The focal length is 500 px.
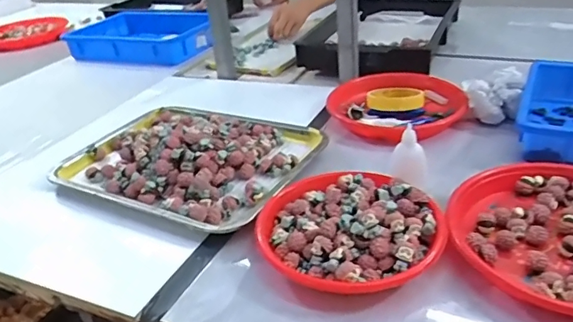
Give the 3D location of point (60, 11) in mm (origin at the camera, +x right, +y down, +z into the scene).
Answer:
(-872, -579, 1919)

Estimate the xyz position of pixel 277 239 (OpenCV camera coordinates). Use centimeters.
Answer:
(-1.0, 8.5, 53.9)

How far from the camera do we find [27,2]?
1.946 meters

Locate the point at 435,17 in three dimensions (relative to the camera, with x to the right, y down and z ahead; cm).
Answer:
(37.5, -36.2, 125.3)

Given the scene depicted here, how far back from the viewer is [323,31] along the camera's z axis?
125.9cm

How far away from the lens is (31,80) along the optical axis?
1.404 metres

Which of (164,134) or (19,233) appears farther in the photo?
(19,233)

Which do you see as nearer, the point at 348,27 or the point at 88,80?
the point at 348,27

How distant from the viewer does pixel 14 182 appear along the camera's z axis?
1.657m

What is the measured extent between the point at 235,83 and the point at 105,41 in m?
0.398

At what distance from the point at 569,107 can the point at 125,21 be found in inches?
45.34

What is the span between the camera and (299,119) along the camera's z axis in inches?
41.23

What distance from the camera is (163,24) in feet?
4.620

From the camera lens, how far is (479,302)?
1.501ft

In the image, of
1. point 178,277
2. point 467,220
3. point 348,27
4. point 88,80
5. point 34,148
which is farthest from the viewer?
point 34,148

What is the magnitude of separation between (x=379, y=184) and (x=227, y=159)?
0.203 meters

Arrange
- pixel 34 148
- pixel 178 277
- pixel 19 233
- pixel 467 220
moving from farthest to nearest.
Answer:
pixel 19 233 > pixel 34 148 > pixel 467 220 > pixel 178 277

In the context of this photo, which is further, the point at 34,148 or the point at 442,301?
the point at 34,148

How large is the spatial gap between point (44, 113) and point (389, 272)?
4.309ft

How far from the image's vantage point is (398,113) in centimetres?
79.7

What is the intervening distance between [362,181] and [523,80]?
0.343 metres

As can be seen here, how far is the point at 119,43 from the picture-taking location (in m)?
1.197

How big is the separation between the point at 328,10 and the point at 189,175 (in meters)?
0.750
